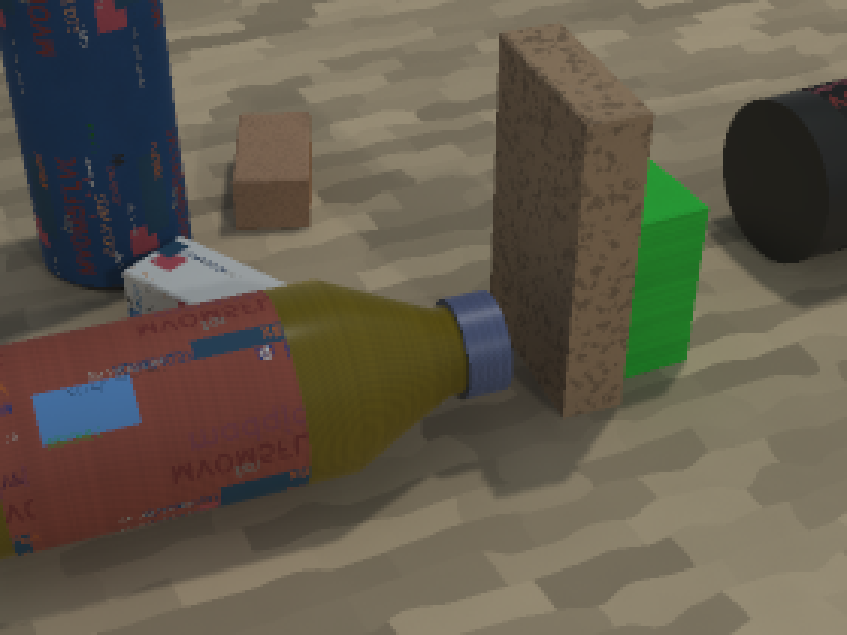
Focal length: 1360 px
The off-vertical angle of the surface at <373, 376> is 30 degrees.
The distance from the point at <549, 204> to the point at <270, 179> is 5.3 inches.
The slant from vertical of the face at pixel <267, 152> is 90 degrees.
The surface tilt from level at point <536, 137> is 90 degrees.
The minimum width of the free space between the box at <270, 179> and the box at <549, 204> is 3.3 inches.
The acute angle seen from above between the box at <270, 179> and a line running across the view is 87 degrees.
